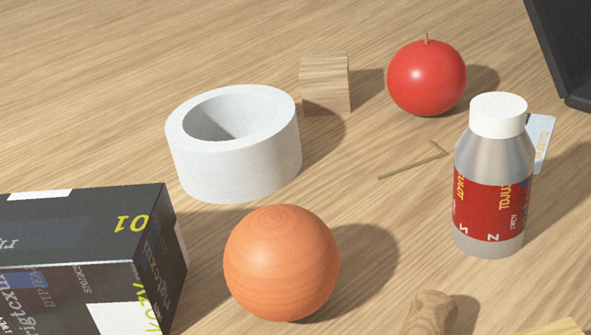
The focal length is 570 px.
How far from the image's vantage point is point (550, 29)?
47.0cm

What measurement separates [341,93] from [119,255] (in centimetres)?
27.4

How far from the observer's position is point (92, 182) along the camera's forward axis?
18.94 inches

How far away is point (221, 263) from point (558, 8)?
1.141 feet

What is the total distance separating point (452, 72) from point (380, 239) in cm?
16.5

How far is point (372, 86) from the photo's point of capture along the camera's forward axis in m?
0.557

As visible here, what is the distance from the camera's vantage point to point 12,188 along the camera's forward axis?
48.9cm

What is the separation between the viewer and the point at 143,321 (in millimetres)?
319

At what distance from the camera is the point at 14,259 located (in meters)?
0.305

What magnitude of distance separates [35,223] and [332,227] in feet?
0.618

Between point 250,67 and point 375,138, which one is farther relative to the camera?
point 250,67

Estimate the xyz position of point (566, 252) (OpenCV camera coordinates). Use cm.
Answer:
(16.6, 5.2, 34.9)

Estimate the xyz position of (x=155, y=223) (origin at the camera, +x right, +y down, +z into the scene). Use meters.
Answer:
(-0.080, 0.032, 0.326)

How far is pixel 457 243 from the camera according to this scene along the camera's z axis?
14.33 inches

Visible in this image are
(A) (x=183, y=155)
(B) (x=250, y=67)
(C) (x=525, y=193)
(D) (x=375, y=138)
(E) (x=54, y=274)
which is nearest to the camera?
(E) (x=54, y=274)

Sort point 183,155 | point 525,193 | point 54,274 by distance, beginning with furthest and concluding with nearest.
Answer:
point 183,155 > point 525,193 > point 54,274

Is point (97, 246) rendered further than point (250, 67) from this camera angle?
No

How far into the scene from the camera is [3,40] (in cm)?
81.1

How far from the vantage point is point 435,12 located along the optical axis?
692mm

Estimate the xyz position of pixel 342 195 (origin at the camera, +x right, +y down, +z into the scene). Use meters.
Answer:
(0.035, 0.021, 0.424)

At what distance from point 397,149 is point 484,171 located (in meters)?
0.149

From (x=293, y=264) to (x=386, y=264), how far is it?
89 mm
